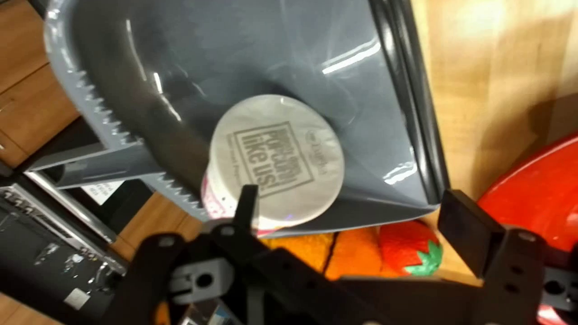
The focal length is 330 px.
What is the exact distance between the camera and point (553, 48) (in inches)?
5.69

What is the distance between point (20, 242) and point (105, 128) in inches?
89.07

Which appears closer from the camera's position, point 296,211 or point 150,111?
point 296,211

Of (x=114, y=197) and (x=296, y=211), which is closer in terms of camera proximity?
(x=296, y=211)

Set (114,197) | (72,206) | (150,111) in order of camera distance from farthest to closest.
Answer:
(114,197), (72,206), (150,111)

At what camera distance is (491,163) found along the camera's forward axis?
0.665 feet

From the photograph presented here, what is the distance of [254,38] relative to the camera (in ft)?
0.684

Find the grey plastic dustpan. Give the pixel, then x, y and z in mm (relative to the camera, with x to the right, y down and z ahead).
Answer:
(302, 50), at (8, -68, 199)

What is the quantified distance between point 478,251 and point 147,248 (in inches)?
4.79

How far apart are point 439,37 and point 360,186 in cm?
12.5

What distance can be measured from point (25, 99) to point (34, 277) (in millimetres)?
1092

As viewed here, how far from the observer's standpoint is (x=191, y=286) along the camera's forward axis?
10.9 cm

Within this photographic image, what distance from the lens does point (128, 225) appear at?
2.111 meters

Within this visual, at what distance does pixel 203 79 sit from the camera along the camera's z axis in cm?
24.7

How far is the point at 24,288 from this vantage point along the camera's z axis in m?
1.955

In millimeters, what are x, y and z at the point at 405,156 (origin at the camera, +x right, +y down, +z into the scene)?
(77, -4, 220)

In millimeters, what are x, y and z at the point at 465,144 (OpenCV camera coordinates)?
(107, -11, 201)

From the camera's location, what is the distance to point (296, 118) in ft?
0.687
